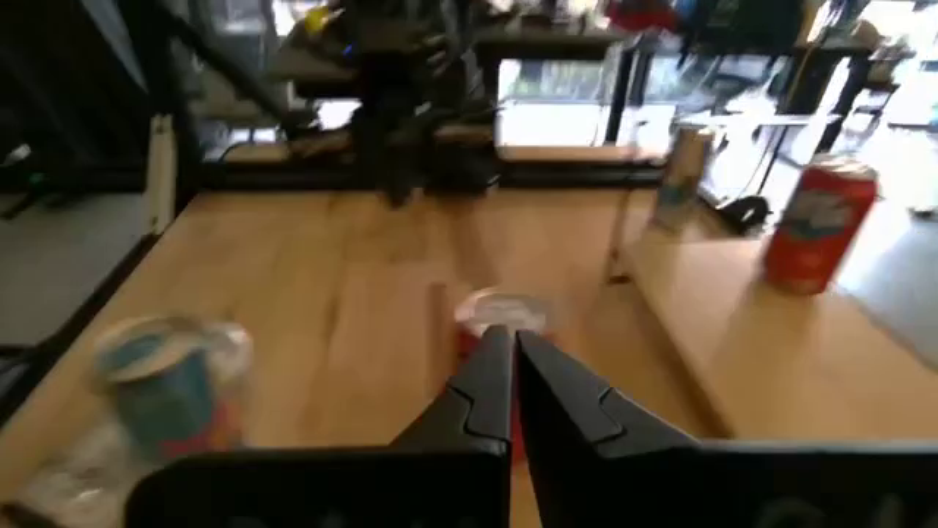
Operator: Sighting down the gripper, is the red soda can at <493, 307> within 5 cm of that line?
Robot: no
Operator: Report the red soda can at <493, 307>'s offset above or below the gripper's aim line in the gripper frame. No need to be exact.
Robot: Down: 0.08 m.
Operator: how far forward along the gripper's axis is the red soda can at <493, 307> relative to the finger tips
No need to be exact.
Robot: Approximately 0.18 m.
